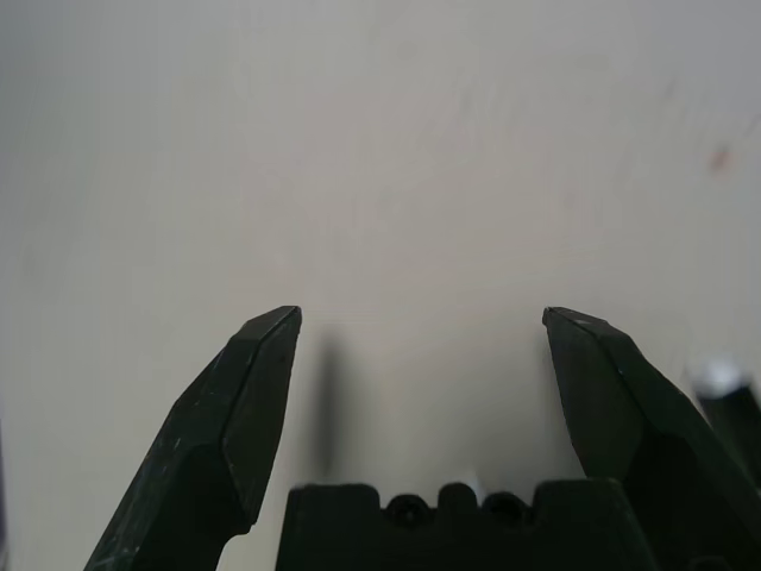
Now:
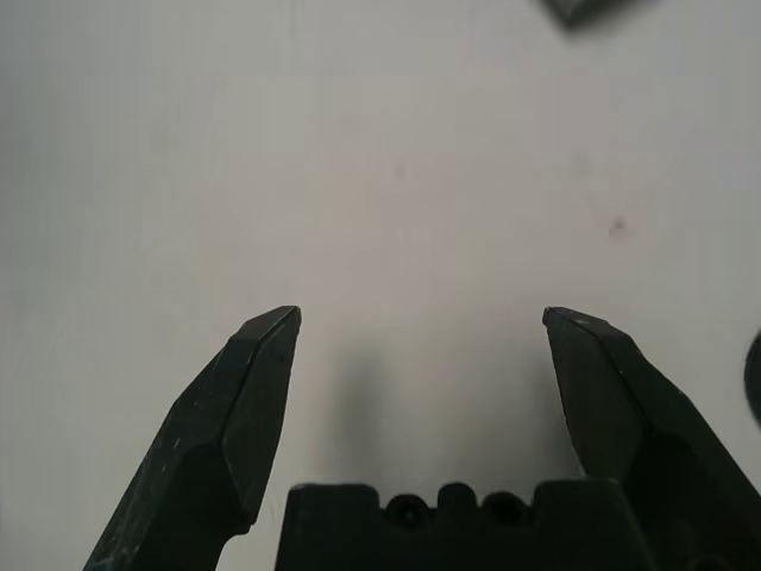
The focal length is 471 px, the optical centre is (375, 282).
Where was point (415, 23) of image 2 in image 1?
out of view
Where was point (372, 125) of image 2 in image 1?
[446, 55]
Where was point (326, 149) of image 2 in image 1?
[395, 82]
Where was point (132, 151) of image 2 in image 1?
[173, 92]
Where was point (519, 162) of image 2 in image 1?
[616, 90]
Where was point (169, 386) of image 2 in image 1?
hidden
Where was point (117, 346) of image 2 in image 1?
[159, 315]
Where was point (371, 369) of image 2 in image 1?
[463, 332]
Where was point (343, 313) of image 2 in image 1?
[425, 267]
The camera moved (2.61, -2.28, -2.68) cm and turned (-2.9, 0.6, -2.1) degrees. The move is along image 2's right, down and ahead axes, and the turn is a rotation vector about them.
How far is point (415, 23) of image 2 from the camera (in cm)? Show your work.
Same point in image 1: out of view, so can't triangulate
Depth by eye: about 18.3 cm
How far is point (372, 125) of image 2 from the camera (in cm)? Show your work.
Same point in image 1: (446, 55)
Lens distortion: small
Corrected for the turn = (446, 55) rotated by (2.9, -0.6, 2.1) degrees = (452, 28)
Shift in y = 28 - 125 = -97 px
Pixels from centre = 28 - 282 = -254 px
Depth = (focal length * move down - pixels from centre * move ahead) / shift = (471 * (-2.28) - (-254) * (-2.68)) / (-97) = (-1073.88 - 680.72) / (-97) = -1754.6 / (-97) = 18.1 cm
